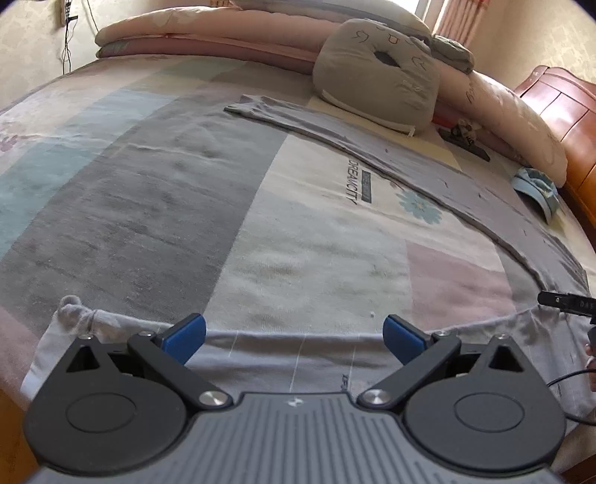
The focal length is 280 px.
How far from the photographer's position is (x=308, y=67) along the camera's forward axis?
0.699 metres

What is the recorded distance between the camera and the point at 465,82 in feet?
1.968

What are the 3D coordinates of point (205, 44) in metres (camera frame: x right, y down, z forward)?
(-0.288, -0.664, 0.678)

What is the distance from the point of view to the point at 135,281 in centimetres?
19.7

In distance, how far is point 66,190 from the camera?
0.240 m

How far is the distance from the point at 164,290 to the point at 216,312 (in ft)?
0.153

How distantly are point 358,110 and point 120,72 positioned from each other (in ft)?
2.186

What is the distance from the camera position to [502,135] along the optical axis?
670 mm

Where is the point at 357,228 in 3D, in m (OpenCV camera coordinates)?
(0.067, -0.024, 0.291)

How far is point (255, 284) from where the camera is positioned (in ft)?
0.723

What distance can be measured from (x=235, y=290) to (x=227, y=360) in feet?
0.187

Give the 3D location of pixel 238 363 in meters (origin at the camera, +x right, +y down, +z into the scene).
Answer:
(-0.039, 0.076, 0.176)

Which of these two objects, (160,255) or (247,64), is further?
(247,64)

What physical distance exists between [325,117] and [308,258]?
13.54 inches

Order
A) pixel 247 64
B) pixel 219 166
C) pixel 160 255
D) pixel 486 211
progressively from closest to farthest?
pixel 160 255, pixel 219 166, pixel 486 211, pixel 247 64

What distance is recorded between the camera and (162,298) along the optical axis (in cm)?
19.4

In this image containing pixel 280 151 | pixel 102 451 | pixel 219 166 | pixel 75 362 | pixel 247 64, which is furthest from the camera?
pixel 247 64

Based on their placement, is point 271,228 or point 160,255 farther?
point 271,228

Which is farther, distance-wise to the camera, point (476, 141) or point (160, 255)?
point (476, 141)

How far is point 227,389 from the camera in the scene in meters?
0.162

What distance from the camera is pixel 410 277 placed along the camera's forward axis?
0.860 feet

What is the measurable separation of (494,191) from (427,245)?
0.332m

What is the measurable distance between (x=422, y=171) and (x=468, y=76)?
55.0 cm
